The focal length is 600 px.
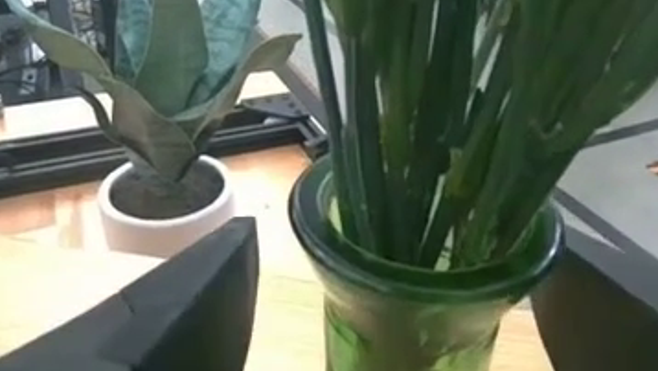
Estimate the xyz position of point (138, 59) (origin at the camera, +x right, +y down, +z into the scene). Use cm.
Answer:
(-11.0, -7.3, 34.6)

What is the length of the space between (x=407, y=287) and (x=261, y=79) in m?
0.67

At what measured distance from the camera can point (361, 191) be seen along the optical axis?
0.09 metres

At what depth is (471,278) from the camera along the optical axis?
0.09 m

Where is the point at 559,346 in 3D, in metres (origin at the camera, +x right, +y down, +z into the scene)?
(0.039, 0.027, 0.101)

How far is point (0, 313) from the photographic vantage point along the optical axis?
22.8 centimetres

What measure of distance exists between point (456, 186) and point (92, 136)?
56.3cm

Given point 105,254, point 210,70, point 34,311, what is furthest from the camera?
point 210,70

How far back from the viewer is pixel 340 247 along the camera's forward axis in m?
0.09

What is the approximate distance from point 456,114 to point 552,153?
0.046ft

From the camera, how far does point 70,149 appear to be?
58.1cm

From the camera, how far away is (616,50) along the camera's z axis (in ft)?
0.24

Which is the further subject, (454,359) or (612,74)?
(454,359)

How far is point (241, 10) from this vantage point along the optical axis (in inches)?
15.07

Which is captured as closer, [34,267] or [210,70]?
[34,267]

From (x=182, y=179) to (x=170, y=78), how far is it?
0.09m

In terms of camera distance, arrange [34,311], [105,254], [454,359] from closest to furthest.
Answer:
[454,359], [34,311], [105,254]

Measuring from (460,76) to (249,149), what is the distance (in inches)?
20.95

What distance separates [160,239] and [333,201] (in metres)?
0.33

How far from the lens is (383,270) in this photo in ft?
0.29

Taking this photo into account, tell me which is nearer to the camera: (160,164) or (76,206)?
(160,164)

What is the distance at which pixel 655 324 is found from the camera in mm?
73

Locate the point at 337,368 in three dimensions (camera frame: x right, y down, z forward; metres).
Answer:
(0.002, 0.032, 0.106)
